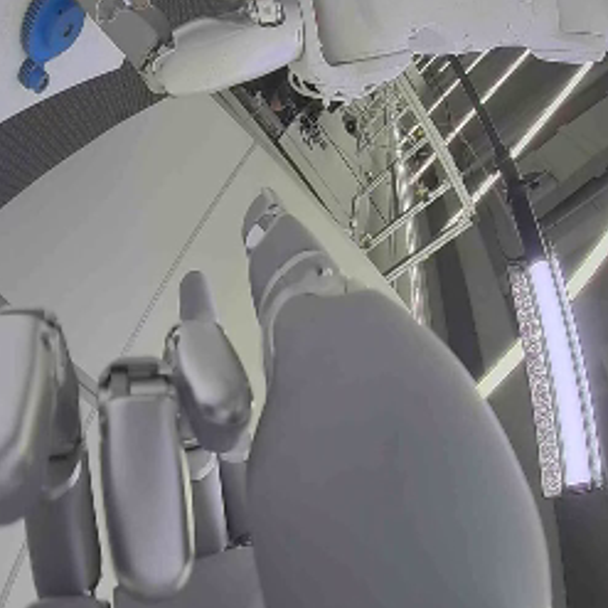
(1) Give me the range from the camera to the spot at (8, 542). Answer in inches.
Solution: about 25.3 in
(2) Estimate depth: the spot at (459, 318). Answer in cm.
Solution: about 201.6 cm
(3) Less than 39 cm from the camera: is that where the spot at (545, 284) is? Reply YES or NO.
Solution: NO
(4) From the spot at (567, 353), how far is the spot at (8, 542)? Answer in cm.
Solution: about 145.9 cm
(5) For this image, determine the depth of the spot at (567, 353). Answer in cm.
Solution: about 47.7 cm
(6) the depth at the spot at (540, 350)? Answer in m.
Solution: about 0.508 m
